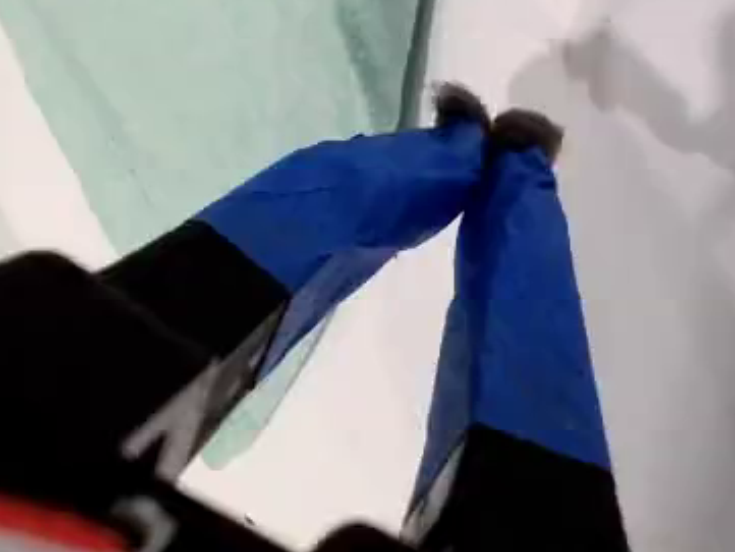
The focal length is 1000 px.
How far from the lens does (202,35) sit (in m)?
0.234

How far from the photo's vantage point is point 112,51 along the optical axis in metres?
0.264

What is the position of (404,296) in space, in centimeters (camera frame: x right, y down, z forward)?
(0.8, 0.4, 21.3)

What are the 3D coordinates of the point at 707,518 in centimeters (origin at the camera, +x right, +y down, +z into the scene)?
(6.3, 4.5, 18.3)

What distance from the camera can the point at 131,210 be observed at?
28.4cm

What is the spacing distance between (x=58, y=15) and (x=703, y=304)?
194 millimetres

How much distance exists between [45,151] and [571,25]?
188mm

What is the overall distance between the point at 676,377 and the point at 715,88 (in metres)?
0.054

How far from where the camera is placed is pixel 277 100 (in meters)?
0.221

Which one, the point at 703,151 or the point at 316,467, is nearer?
the point at 703,151

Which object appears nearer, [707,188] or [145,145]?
[707,188]

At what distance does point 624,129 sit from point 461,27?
0.039 meters

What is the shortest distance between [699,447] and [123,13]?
0.566ft

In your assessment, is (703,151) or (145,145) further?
(145,145)

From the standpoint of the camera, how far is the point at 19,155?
1.054ft

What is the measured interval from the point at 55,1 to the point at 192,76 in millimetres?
61

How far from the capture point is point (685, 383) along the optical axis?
0.178 meters

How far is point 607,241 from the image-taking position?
7.08 inches

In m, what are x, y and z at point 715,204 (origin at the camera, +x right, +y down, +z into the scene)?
(0.058, -0.012, 0.162)

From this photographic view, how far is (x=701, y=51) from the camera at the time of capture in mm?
155

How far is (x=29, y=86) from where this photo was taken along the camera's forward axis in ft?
1.003
